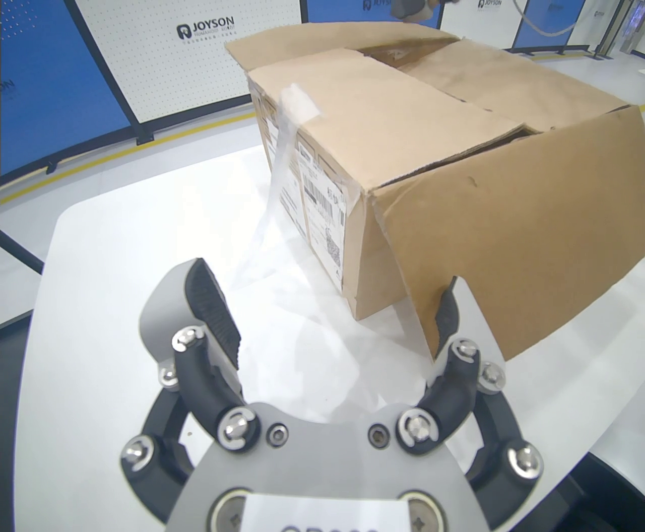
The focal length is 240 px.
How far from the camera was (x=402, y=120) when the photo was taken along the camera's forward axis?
0.159m

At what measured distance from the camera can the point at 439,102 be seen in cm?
17.1

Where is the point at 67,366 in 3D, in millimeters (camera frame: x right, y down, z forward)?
(-273, 104, 231)

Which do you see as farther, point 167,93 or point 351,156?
point 167,93

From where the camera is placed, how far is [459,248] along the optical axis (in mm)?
126

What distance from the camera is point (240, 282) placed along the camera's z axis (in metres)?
0.284

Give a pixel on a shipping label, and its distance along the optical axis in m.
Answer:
[323, 211], 0.195 m

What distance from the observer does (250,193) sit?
0.379m

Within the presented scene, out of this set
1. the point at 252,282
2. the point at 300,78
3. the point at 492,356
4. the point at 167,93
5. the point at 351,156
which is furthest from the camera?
the point at 167,93

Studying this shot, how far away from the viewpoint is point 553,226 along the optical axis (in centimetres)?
14.2

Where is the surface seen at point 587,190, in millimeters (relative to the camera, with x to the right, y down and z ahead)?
(176, -51, 148)

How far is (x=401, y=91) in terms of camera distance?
0.188 meters

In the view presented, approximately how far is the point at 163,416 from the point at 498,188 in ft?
0.578

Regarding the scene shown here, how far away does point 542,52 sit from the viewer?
3.025m

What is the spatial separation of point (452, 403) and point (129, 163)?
2380 millimetres

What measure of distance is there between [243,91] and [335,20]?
1.021 m

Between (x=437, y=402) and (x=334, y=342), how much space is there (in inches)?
7.00

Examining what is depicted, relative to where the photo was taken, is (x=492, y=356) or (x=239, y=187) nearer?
(x=492, y=356)
